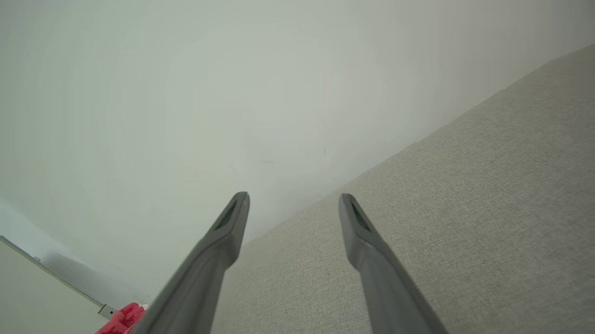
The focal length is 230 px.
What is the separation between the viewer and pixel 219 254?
0.260 ft

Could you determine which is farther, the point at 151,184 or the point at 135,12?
the point at 151,184

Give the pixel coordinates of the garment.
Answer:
(123, 319)

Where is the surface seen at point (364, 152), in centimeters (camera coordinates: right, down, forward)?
(19.6, -4.0, 63.0)

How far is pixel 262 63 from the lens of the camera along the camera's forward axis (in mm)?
553

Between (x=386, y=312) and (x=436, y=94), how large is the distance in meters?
0.623

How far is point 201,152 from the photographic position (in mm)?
677

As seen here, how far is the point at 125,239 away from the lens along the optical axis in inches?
34.22

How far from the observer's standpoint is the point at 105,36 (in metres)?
0.561

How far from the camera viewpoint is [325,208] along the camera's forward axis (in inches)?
15.50

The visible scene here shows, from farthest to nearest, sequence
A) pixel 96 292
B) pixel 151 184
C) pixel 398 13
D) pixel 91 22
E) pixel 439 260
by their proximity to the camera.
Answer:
1. pixel 96 292
2. pixel 151 184
3. pixel 91 22
4. pixel 398 13
5. pixel 439 260

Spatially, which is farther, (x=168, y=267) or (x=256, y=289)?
(x=168, y=267)

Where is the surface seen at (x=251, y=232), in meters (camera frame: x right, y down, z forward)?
(-0.146, 0.228, 0.791)

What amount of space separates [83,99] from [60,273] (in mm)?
922

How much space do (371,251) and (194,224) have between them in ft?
2.750

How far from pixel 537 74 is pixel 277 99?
485 millimetres

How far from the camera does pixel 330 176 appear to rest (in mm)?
673

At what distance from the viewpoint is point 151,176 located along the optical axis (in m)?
0.730
